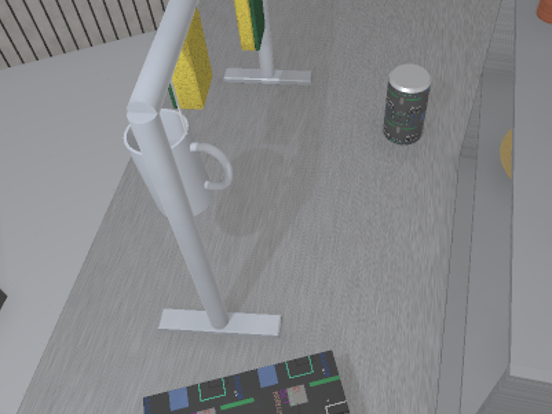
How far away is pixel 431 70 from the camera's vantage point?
1033 millimetres

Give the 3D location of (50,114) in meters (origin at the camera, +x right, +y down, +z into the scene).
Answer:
(-0.910, -0.373, 2.381)

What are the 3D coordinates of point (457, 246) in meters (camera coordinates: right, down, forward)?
(0.262, 0.057, 0.788)

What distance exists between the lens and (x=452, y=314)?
726 millimetres

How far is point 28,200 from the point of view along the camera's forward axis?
2112 mm

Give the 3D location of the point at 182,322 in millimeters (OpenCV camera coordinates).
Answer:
(-122, 153, 750)

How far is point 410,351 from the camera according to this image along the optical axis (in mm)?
708

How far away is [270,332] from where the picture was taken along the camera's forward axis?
73.0 cm

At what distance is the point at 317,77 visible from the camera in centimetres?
104.4

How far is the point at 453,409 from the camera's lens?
0.651 metres

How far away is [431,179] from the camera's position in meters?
0.877

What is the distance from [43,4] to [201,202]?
216.3 cm

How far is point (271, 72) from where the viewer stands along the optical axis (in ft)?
3.367
